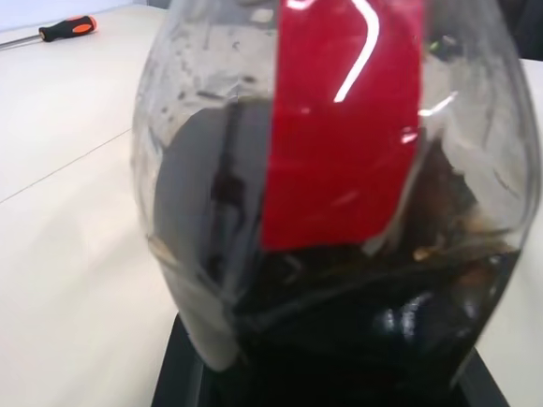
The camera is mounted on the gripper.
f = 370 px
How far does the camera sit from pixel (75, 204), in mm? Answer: 242
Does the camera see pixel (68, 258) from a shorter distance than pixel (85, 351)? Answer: No
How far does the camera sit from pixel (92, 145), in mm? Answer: 304
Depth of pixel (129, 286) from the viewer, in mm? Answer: 189
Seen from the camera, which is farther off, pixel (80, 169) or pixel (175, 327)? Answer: pixel (80, 169)
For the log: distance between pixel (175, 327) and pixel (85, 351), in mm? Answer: 118
